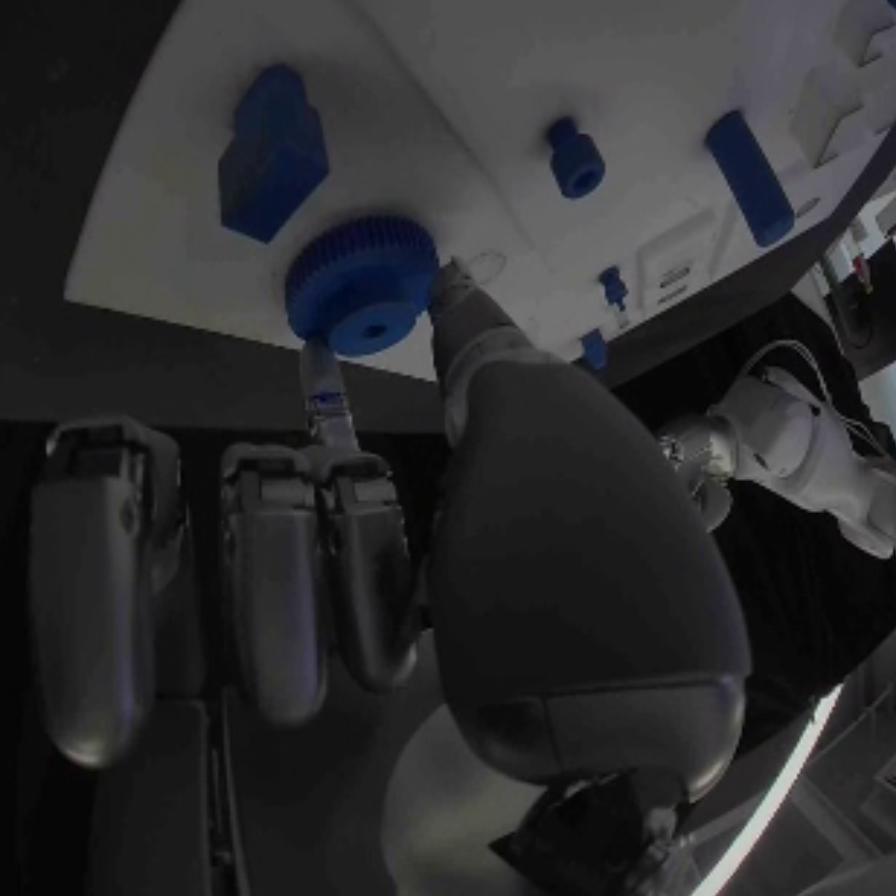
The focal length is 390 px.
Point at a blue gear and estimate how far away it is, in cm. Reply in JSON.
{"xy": [365, 283], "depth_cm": 12.6}
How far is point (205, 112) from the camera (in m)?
0.072
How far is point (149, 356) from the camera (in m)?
0.147
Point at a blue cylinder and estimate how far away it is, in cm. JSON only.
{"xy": [737, 144], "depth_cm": 9.6}
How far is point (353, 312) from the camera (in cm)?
12.7
